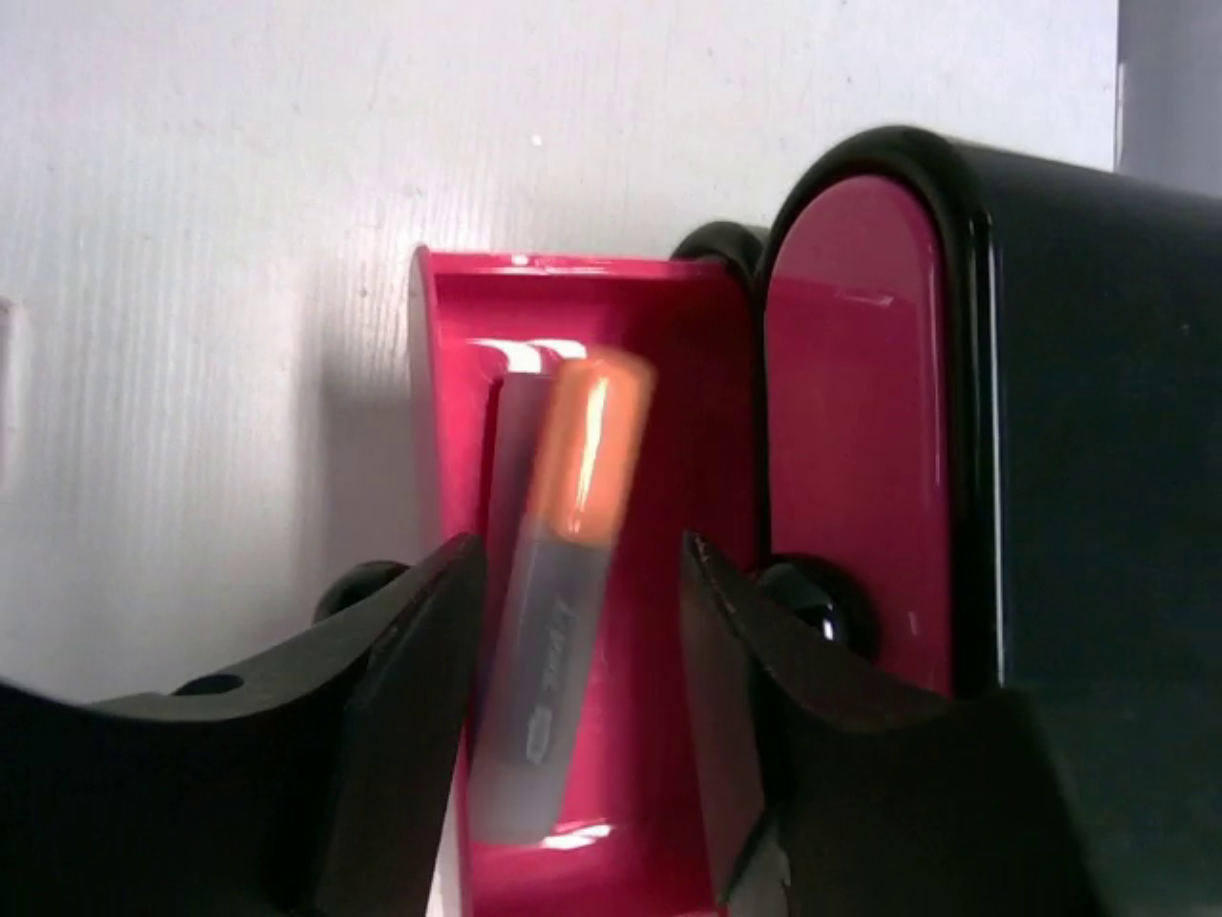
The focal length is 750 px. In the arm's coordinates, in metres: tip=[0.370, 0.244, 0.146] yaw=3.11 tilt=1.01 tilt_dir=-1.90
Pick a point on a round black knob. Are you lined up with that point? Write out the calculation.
Round black knob: at (818, 602)
Going straight down, the gripper lands at: (555, 549)
Error right in the picture ≈ 0.034 m
Error up in the picture ≈ -0.008 m
Picture right, in the arm's axes = (cos(yaw), sin(yaw)) = (cos(3.11), sin(3.11)) = (-1.000, 0.032)
Picture up, in the arm's axes = (-sin(yaw), cos(yaw)) = (-0.032, -1.000)
Move = error right × picture right + error up × picture up = 0.034 × (-1.000, 0.032) + (-0.008) × (-0.032, -1.000) = (-0.034, 0.009) m
Goal = tip + move = (0.370, 0.244) + (-0.034, 0.009) = (0.336, 0.253) m
Length of the move = √((-0.034)² + 0.009²) = 0.035 m
Lined up (within 0.02 m)? 0.035 ≥ 0.02, so no
